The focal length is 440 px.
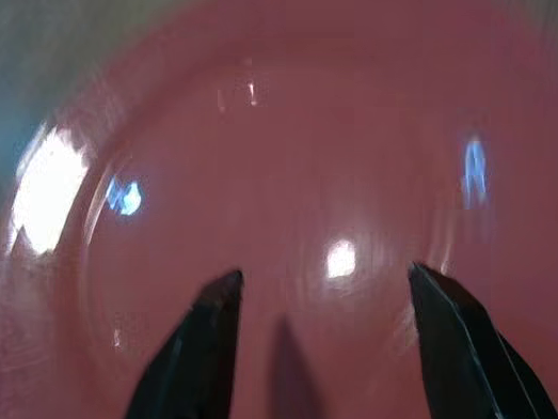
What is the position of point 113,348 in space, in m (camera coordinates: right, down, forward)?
(-0.064, 0.054, 0.165)

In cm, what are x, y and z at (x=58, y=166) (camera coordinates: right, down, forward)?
(-10.2, -2.0, 20.2)

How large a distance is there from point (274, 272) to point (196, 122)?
8.3 cm

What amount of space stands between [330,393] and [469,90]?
105mm

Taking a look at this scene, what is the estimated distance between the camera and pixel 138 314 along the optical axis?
6.56 inches

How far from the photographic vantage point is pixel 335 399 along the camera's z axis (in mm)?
120

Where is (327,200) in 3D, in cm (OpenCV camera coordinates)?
(1.6, -0.3, 14.8)

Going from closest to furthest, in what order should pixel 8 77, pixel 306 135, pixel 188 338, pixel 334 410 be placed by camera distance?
pixel 188 338
pixel 334 410
pixel 306 135
pixel 8 77

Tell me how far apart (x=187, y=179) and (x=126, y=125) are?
1.97 inches

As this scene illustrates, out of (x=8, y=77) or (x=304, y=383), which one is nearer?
(x=304, y=383)

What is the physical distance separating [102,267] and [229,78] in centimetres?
9.8

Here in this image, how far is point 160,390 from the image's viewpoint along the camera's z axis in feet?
0.232

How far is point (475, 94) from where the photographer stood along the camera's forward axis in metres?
0.139

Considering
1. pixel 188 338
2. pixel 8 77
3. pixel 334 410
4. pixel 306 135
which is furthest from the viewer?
pixel 8 77

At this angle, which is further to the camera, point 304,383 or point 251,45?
point 251,45

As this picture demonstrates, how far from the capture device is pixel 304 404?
12.1 centimetres

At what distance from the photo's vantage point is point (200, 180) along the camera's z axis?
0.580ft

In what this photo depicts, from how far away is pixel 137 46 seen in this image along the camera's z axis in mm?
209

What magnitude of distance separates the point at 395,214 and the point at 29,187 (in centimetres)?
16.4

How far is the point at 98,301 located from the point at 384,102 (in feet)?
0.447

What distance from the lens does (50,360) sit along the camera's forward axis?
162 mm

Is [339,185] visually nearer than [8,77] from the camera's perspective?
Yes

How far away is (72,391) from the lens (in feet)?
0.513
